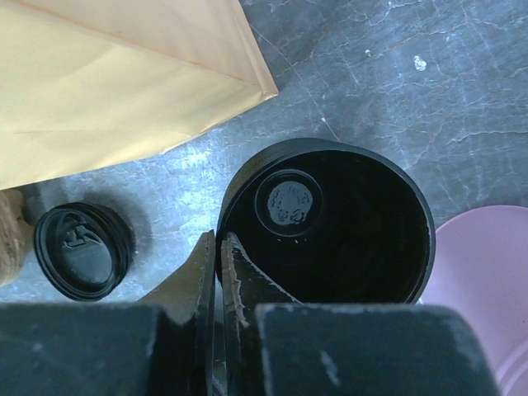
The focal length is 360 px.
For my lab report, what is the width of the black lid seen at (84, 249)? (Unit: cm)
Approx. 9.1 centimetres.

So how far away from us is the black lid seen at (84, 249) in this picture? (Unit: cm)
Approx. 32.8 centimetres.

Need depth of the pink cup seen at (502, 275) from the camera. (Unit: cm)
Approx. 17.4 centimetres.

